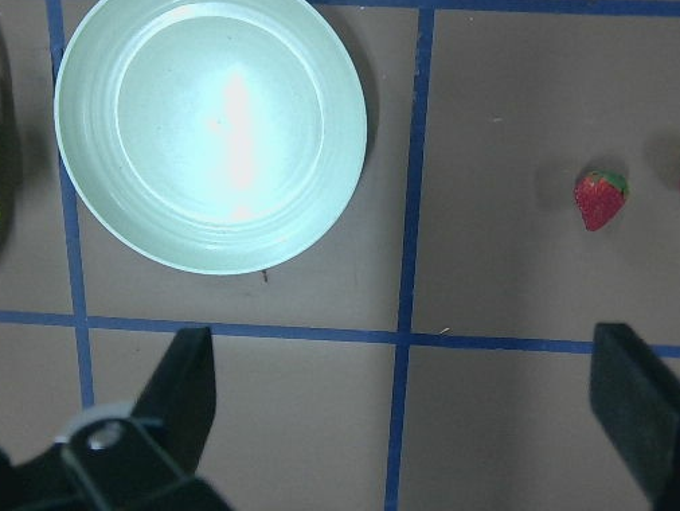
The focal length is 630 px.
Q: Depth of the plump red strawberry at (x=601, y=191) from the viewer? Measure in centimeters.
A: 39.5 centimeters
Q: Must the end effector translate rightward to align with the plump red strawberry at (x=601, y=191)? True or false?
A: true
